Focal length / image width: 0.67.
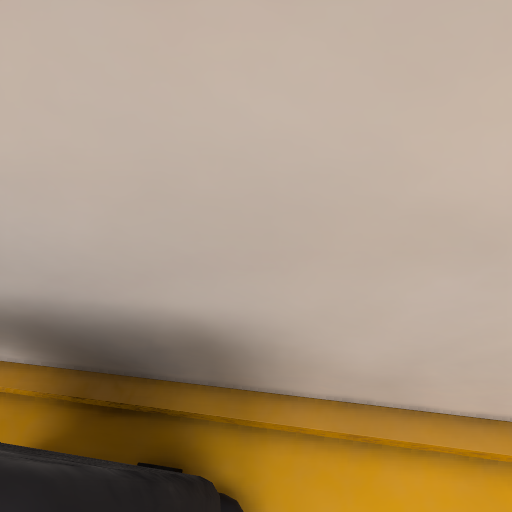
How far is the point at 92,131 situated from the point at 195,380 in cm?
53.9

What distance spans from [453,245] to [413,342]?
0.16 metres

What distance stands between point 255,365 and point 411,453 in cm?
36.3

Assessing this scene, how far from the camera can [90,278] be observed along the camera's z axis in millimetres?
314

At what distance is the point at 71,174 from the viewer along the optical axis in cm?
19.7

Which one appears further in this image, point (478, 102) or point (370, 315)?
point (370, 315)

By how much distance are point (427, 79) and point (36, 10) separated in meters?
0.14

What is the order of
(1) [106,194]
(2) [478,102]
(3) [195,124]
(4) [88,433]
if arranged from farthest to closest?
(4) [88,433] → (1) [106,194] → (3) [195,124] → (2) [478,102]

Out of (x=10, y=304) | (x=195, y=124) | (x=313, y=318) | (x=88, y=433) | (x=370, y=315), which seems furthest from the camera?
(x=88, y=433)

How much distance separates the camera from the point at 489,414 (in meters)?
0.54

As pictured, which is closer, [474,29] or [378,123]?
[474,29]

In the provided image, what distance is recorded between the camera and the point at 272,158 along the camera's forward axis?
0.547ft

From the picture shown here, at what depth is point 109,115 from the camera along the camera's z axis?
15.9 centimetres

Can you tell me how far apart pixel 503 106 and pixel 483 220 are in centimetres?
6.9

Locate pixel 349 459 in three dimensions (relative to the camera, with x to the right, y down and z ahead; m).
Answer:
(0.167, 0.363, 0.624)

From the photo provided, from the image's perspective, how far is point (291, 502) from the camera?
0.60 m

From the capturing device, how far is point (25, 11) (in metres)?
0.12

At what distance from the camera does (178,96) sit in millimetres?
146

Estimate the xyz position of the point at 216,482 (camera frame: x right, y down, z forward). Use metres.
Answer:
(-0.071, 0.408, 0.631)

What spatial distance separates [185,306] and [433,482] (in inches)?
21.93

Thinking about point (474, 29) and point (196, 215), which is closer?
point (474, 29)

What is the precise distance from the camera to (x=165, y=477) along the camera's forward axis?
368 millimetres

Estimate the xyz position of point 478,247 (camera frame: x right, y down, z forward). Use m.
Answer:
(0.128, -0.005, 0.202)
